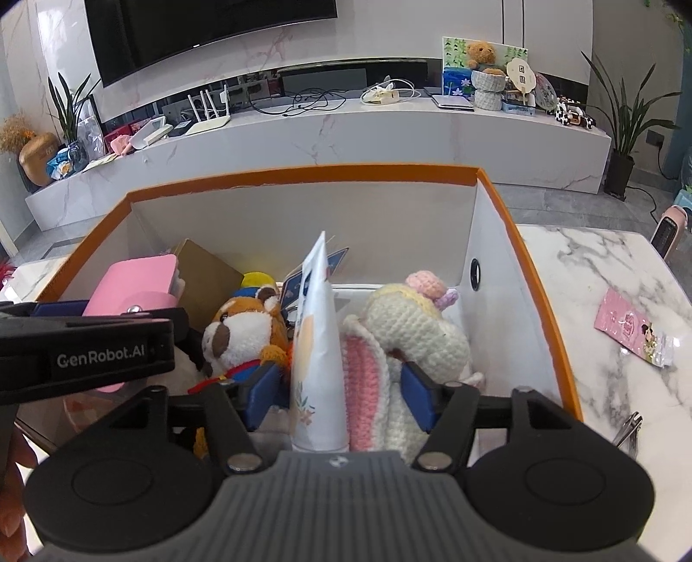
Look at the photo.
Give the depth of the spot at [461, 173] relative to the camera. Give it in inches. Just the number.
7.8
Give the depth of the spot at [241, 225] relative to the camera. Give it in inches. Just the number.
9.9
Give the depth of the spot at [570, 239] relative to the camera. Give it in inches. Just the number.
12.6
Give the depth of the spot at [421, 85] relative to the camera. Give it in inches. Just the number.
47.1
